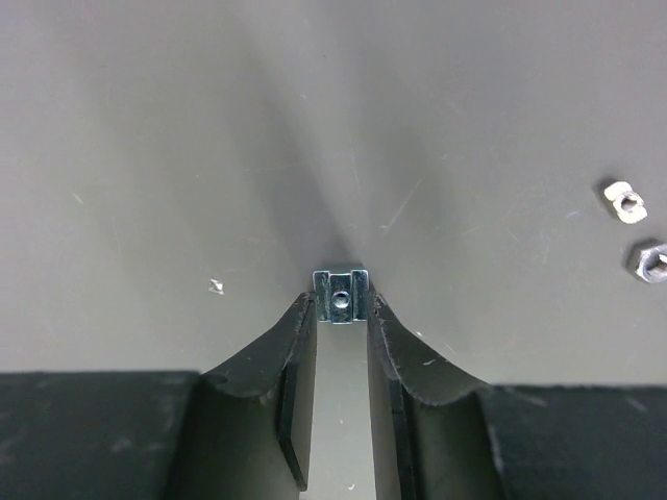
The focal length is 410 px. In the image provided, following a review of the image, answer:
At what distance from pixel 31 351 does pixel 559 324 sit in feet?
0.687

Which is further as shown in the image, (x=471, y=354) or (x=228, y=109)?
(x=471, y=354)

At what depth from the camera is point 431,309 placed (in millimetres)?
150

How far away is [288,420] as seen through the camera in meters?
0.069

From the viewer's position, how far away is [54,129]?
5.46 inches

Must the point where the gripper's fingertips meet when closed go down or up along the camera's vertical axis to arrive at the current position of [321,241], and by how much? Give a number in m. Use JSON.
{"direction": "up", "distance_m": 0.023}

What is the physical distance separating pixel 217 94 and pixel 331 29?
0.042 metres

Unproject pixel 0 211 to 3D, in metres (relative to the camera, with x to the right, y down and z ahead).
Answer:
(-0.125, -0.014, 0.149)

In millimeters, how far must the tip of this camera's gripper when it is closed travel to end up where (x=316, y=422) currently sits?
56

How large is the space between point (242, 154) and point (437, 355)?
92 millimetres

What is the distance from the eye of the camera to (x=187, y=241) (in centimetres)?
14.8

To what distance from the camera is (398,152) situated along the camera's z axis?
5.29 inches

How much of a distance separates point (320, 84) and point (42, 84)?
9.3 centimetres

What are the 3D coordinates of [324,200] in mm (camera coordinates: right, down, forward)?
(-5, -17, 141)

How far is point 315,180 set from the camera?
0.455ft

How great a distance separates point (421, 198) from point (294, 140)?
0.154 ft

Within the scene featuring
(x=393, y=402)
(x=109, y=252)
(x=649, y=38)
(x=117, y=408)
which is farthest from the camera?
(x=109, y=252)

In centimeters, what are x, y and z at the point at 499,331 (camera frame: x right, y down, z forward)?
(6.0, 3.0, 15.1)

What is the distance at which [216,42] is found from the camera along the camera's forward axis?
128mm

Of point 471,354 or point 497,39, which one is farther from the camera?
point 471,354

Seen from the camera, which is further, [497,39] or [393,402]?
[497,39]

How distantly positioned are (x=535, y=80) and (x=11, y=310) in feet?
0.688

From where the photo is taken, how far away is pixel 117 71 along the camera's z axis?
5.19 inches

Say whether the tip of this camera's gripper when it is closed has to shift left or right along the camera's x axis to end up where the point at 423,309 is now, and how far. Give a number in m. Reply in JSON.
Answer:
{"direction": "right", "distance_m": 0.030}

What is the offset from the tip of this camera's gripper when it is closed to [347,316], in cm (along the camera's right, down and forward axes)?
(0.2, 0.4, -0.3)

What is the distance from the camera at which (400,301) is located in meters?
0.150

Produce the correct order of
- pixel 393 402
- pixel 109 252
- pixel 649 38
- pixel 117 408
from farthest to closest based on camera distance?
pixel 109 252
pixel 649 38
pixel 393 402
pixel 117 408
